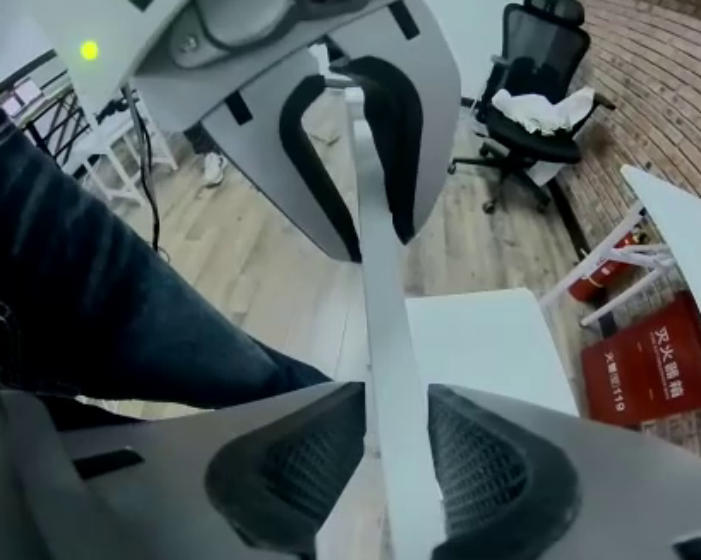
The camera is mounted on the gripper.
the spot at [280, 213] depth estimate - 4 ft
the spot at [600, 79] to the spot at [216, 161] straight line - 8 ft
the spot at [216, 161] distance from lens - 5 ft
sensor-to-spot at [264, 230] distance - 4 ft
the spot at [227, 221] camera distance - 4 ft
